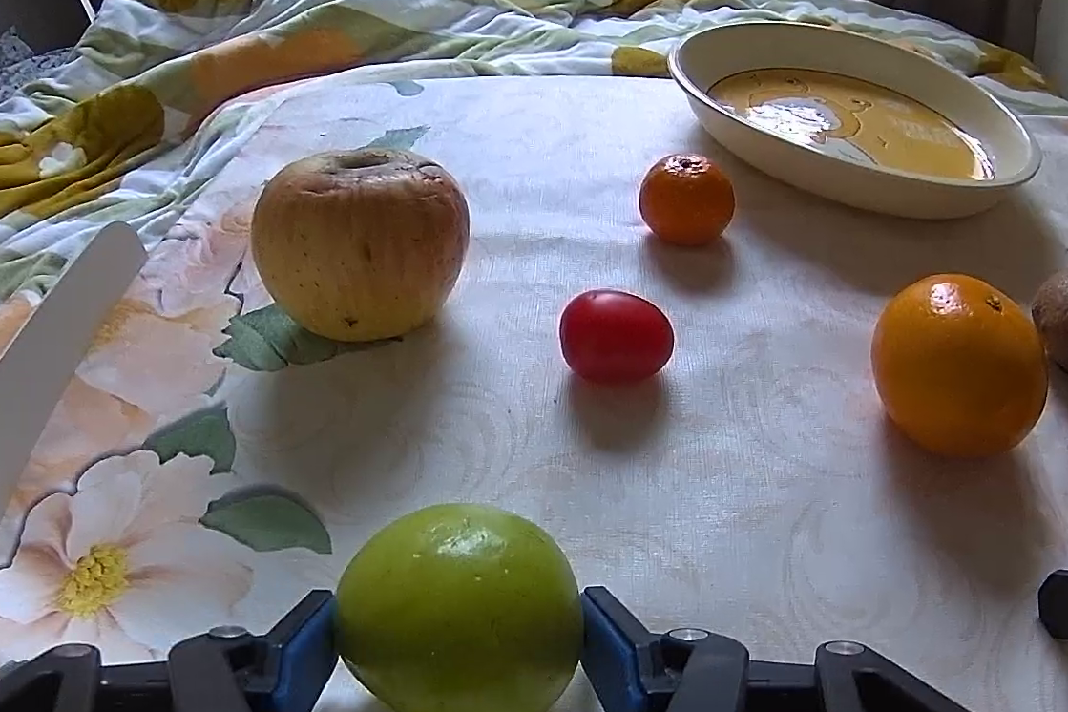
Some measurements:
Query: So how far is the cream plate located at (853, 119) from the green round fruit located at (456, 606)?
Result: They're about 34.2 cm apart.
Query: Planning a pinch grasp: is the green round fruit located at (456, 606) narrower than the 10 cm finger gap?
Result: Yep.
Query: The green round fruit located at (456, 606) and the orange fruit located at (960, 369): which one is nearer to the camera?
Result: The green round fruit, it seems.
